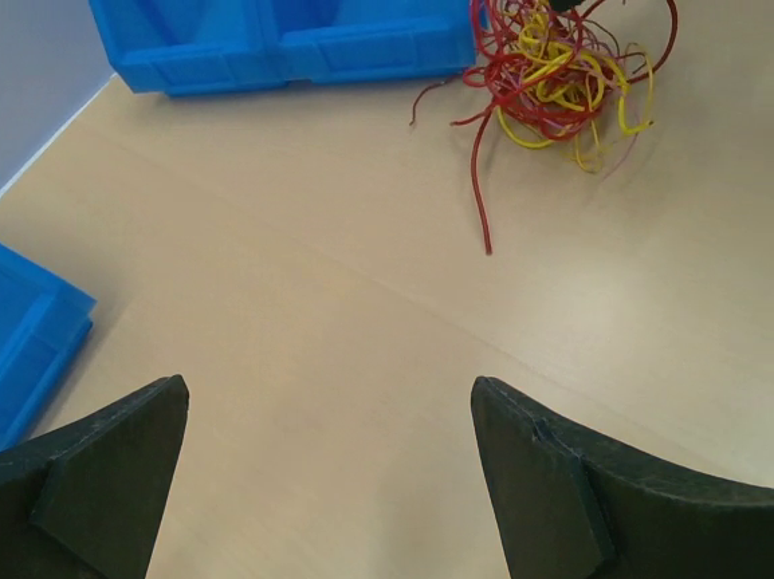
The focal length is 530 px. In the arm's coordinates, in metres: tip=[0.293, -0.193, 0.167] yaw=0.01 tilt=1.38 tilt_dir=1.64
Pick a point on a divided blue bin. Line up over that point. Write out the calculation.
Divided blue bin: pixel (254, 50)
Where the gripper would land: (429, 487)
Offset right in the picture ≈ -0.095 m
Offset up in the picture ≈ 0.314 m
Picture right, in the arm's axes = (cos(yaw), sin(yaw)) = (cos(0.01), sin(0.01)) = (1.000, 0.010)
Picture up, in the arm's axes = (-sin(yaw), cos(yaw)) = (-0.010, 1.000)
Move = offset right * picture right + offset up * picture up = -0.095 * (1.000, 0.010) + 0.314 * (-0.010, 1.000) = (-0.098, 0.313) m
New position = tip + move = (0.293, -0.193) + (-0.098, 0.313) = (0.195, 0.120) m
Distance to move = sqrt((-0.098)^2 + 0.313^2) = 0.328 m
Lined up already (within 0.02 m)? 0.328 >= 0.02, so no
